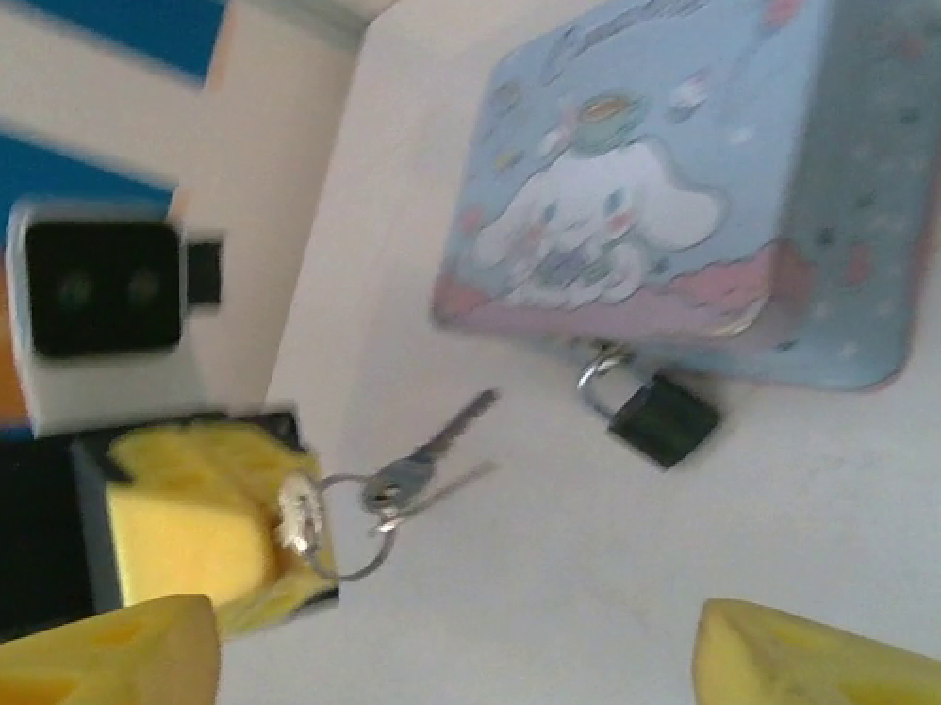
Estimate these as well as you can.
Question: Suppose a toy car drives from the pale blue tin at pixel [696, 180] straight to the photo's right side. Does it have to cross the middle of the photo?
A. no
B. yes
Answer: A

Question: The small dark padlock at pixel [662, 415] never gets reached by a sideways scan starting at the image centre if the scan goes which way, left or right?
A. right
B. left
Answer: B

